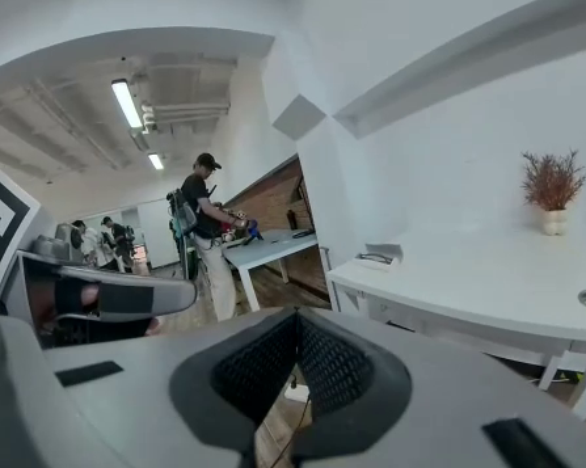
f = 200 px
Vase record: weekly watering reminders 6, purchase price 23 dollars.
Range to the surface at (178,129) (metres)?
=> 3.34 m
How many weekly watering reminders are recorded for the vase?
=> The record gives 6 weekly watering reminders for the vase.
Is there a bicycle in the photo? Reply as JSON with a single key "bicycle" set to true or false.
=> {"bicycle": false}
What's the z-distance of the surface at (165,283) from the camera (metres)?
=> 0.14 m
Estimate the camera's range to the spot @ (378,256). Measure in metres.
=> 0.66 m
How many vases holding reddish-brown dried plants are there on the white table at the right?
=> There is one vase holding reddish-brown dried plants.
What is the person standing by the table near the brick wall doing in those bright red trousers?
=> The trousers aren't bright red but pale, and the person is reaching toward things on the table.
